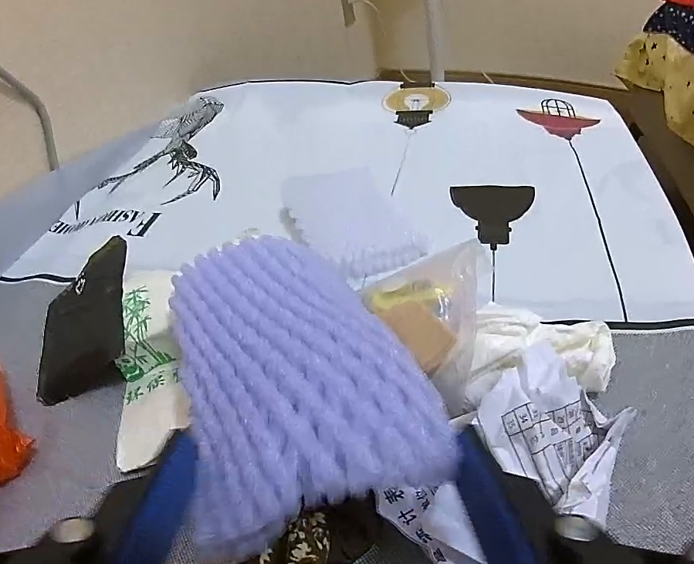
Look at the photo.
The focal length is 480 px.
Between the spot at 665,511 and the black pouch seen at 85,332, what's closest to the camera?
spot at 665,511

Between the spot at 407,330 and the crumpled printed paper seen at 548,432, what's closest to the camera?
crumpled printed paper seen at 548,432

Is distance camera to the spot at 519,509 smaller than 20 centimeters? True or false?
true

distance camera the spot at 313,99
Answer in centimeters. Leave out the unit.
45.4

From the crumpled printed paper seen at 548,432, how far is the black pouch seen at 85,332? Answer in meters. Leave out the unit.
0.215

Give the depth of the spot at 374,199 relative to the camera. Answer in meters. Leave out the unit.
0.292

